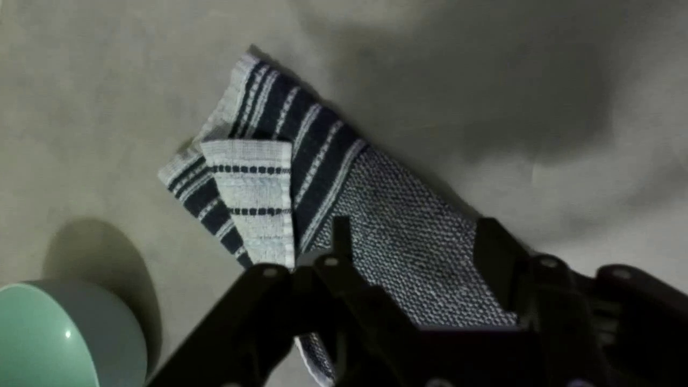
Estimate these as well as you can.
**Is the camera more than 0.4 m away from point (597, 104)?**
Nope

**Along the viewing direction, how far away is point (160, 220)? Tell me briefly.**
Estimated at 0.341 m.

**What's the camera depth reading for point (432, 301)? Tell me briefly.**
Roughly 0.249 m from the viewpoint.

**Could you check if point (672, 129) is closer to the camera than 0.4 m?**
Yep

